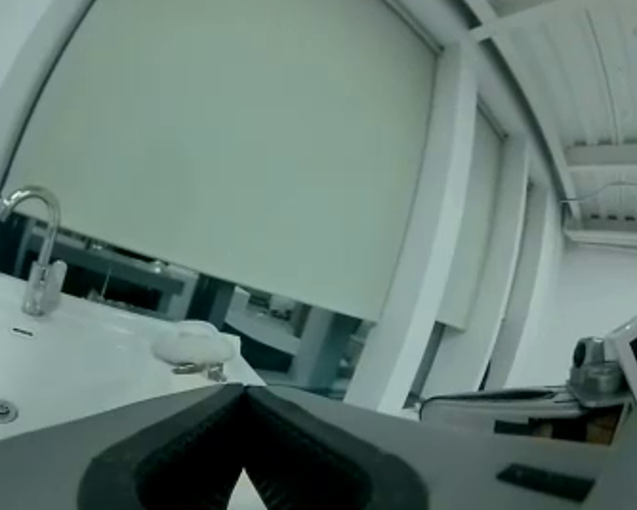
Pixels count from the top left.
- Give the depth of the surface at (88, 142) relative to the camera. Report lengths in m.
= 0.585
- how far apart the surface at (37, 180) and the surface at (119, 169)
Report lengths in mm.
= 233
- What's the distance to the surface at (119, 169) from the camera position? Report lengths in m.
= 0.644
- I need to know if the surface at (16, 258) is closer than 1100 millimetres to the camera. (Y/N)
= Y.
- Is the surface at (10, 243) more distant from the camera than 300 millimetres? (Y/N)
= Y.
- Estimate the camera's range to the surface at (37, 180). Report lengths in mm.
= 506
